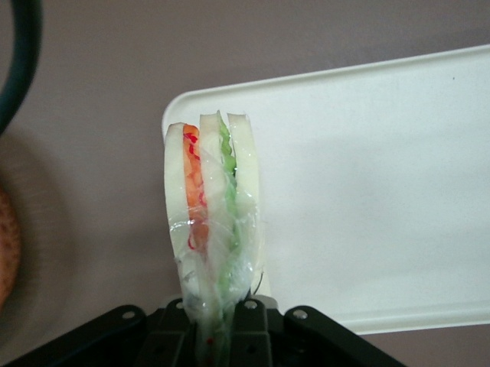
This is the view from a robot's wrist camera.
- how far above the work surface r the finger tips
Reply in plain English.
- I'd estimate 5.7 in.
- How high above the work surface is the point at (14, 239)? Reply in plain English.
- It's 1.3 in up.
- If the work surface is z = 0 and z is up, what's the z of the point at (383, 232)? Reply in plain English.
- It's 0.0 in up.
